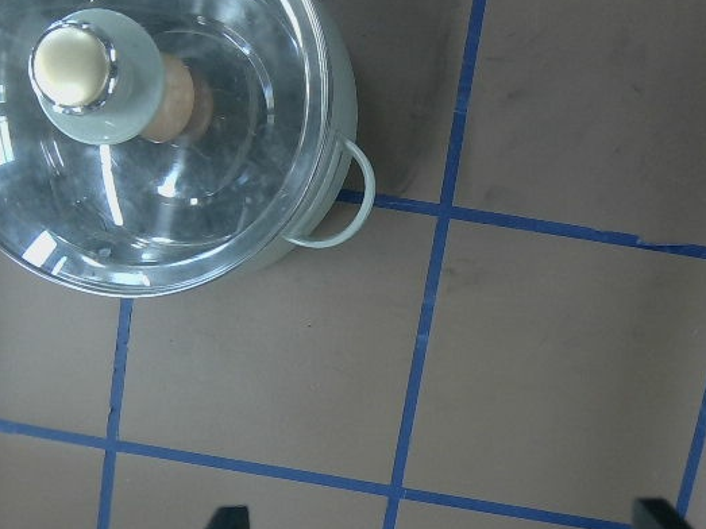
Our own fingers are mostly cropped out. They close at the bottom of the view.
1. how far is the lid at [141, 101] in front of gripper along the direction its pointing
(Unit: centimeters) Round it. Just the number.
17
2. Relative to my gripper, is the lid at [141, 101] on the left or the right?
left
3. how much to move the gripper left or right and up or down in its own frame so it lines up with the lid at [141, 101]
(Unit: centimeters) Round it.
left 14; up 14
